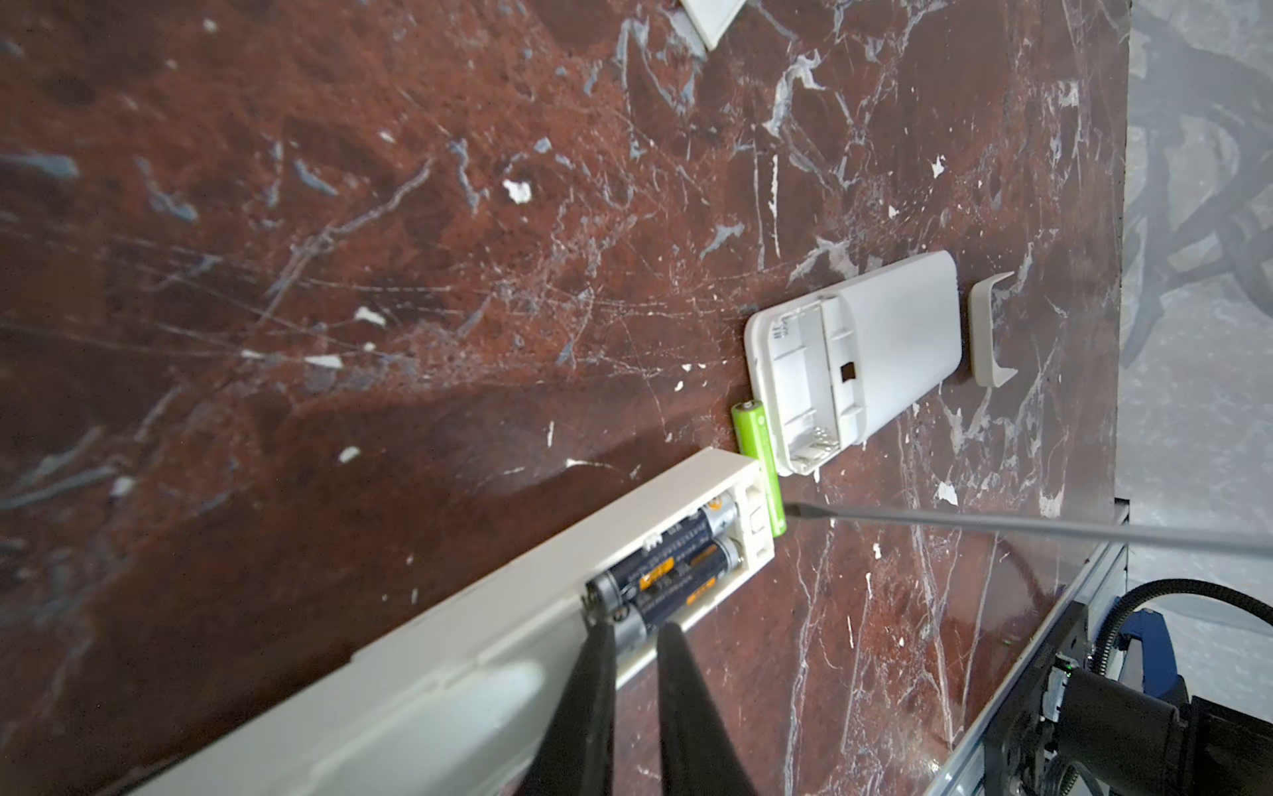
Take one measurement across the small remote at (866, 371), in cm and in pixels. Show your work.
Physical size ≈ 5.5 cm
Edge pixels: (835, 284), (886, 425)
Size in the image = √((886 - 835)² + (425 - 284)²) = 150 px
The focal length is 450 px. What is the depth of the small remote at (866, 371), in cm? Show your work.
Distance = focal length · physical size / size in the image = 450 · 5.5 / 150 = 16.5 cm
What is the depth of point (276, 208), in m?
0.080
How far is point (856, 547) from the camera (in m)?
0.194
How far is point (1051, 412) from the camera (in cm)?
34.0
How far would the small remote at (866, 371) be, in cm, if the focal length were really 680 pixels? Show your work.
Distance = focal length · physical size / size in the image = 680 · 5.5 / 150 = 24.9 cm
